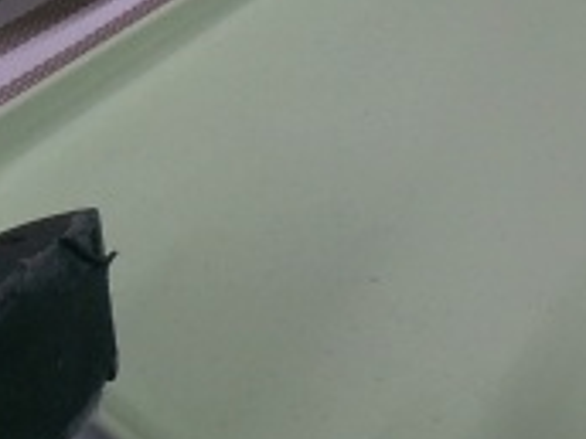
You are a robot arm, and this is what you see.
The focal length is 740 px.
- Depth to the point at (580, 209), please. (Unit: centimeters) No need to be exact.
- 19cm from the camera.
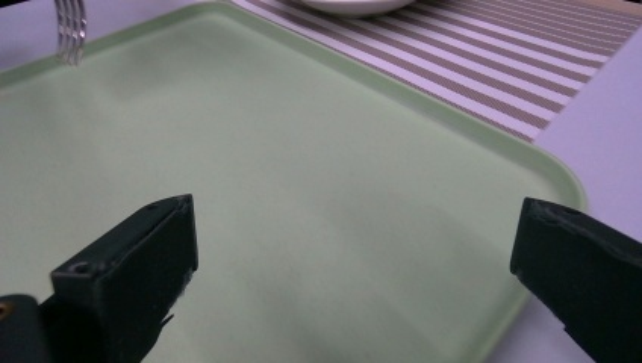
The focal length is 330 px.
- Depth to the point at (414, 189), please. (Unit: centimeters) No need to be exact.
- 18cm from the camera.
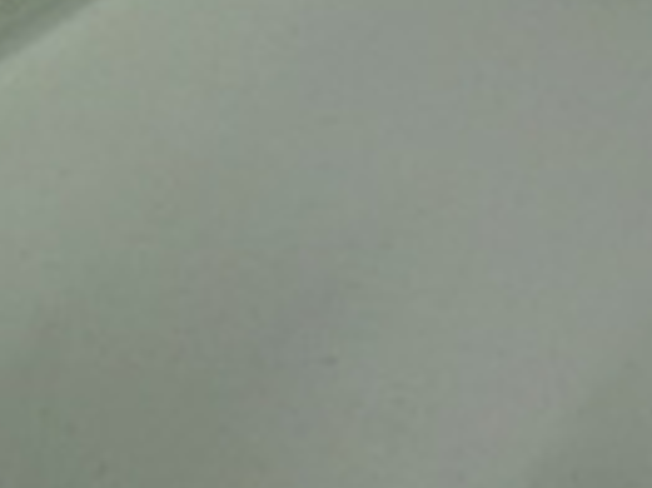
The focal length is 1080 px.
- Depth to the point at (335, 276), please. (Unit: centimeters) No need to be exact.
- 20cm from the camera.
